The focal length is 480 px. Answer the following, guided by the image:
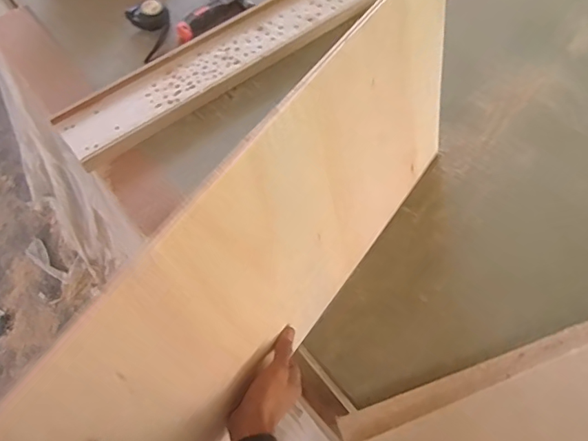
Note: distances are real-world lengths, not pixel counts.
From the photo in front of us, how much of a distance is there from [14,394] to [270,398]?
0.977 feet

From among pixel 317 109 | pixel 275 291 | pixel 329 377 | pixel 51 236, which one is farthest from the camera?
pixel 51 236

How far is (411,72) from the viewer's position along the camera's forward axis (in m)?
0.654

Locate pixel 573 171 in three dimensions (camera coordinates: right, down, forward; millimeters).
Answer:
(476, -83, 882)

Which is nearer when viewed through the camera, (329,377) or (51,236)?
(329,377)

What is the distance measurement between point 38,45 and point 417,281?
866mm

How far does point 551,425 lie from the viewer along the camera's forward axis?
65.4 cm

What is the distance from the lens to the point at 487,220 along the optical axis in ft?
2.646

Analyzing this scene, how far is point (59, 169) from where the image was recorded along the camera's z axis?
1.529 m

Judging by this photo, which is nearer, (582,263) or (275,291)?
(275,291)

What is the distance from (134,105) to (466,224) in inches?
22.89

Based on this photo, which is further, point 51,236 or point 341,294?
point 51,236

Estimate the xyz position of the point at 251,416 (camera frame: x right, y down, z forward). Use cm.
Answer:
(-4.8, 22.1, 53.7)

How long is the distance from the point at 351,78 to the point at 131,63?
50.6 centimetres

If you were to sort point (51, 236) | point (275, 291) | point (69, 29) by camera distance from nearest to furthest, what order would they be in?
point (275, 291), point (69, 29), point (51, 236)

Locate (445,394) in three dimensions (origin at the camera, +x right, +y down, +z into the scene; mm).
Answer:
(202, 235, 667)

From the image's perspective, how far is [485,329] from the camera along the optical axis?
28.68 inches

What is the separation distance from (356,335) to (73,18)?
0.818m

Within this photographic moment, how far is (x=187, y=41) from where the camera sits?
876 millimetres

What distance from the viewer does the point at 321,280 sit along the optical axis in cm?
66.8

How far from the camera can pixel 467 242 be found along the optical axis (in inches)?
30.98

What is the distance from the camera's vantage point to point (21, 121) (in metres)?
1.512

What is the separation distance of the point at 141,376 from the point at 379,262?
43.6 cm
